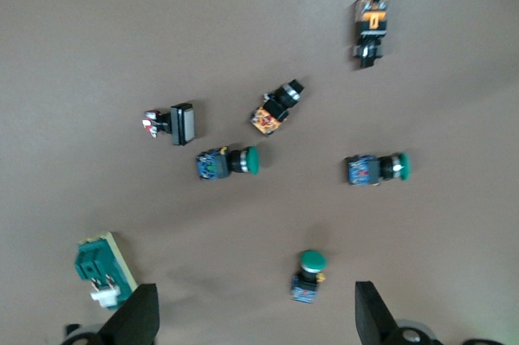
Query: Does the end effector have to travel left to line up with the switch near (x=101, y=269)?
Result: yes
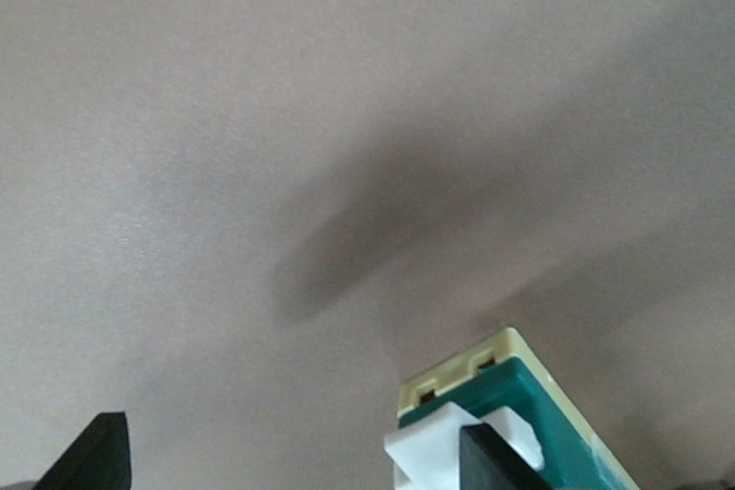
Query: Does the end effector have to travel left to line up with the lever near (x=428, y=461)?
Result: no
